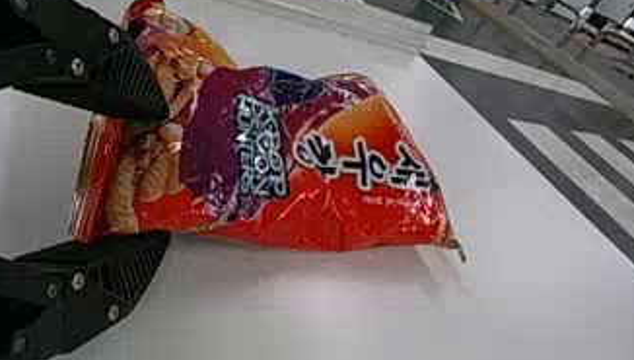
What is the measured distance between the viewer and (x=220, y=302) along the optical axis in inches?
8.46

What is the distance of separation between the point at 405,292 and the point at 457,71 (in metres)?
3.699

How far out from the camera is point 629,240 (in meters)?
2.459

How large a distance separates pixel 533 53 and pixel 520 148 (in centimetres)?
398.0

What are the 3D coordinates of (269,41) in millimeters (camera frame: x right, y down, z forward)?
(-51, -148, 447)

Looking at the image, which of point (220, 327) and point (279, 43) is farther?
point (279, 43)

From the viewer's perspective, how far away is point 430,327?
245mm

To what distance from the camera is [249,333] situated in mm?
208

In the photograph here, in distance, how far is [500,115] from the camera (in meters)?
3.196

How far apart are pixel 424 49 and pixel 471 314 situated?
373.0 cm

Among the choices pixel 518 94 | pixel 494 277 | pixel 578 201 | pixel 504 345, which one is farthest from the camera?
pixel 518 94

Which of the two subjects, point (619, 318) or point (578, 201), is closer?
point (619, 318)

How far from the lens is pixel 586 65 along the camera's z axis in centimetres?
651.2

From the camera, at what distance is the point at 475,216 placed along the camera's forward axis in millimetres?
352

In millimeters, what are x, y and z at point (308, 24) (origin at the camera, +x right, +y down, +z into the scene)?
(-11, -196, 527)

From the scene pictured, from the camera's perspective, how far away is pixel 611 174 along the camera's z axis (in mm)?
3287

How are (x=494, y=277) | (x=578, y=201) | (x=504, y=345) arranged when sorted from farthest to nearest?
(x=578, y=201) > (x=494, y=277) > (x=504, y=345)

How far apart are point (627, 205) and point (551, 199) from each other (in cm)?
308.7

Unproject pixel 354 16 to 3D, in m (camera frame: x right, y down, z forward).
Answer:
(0.050, -0.216, 0.555)

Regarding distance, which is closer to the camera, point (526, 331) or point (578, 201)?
point (526, 331)

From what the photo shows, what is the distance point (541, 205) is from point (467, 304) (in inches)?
8.15

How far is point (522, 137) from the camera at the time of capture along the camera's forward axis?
3010mm

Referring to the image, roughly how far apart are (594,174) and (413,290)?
11.297 feet
